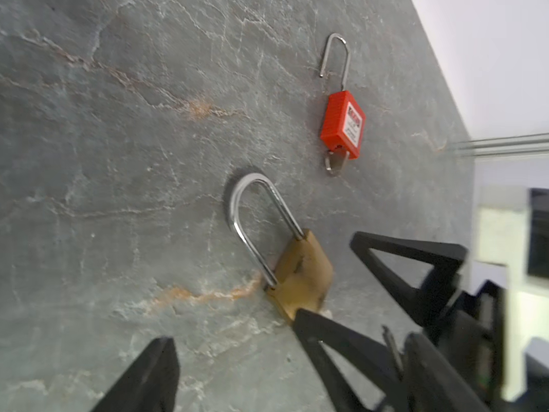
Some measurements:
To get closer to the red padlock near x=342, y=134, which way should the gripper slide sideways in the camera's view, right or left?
right
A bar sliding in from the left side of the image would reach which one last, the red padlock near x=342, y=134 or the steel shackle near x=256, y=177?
the red padlock
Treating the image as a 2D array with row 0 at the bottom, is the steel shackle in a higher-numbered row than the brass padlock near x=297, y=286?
yes
